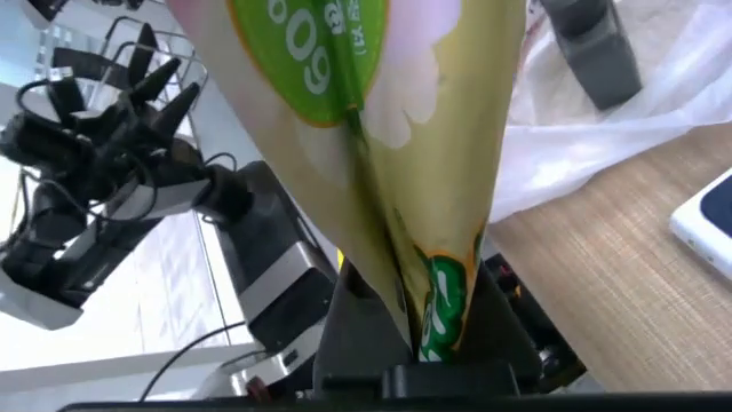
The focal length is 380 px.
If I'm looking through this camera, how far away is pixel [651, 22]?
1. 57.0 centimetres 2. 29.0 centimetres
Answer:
2
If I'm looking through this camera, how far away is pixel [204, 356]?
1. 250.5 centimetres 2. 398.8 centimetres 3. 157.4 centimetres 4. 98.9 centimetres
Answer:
3
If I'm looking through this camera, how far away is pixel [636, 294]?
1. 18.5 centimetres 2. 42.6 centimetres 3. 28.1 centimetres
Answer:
3
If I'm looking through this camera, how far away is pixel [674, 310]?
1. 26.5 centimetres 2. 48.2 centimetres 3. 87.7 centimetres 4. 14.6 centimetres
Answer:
1
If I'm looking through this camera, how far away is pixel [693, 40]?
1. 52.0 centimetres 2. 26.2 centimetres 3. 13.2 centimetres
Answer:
2
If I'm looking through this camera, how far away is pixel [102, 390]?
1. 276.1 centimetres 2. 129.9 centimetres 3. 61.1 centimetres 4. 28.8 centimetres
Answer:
2
